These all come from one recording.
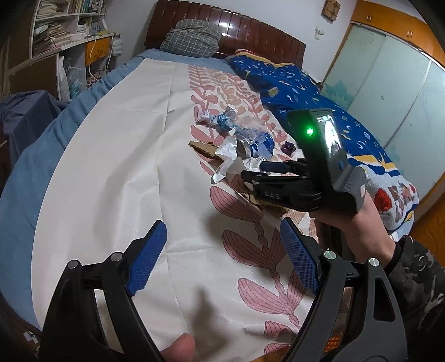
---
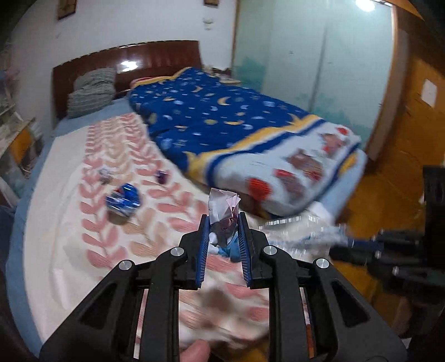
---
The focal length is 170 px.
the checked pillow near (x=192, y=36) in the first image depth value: 99 centimeters
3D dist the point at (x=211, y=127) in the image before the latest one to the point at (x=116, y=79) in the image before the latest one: 48 centimeters
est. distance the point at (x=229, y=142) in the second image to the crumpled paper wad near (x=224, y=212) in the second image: 46 centimeters
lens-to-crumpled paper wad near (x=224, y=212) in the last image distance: 12 centimeters
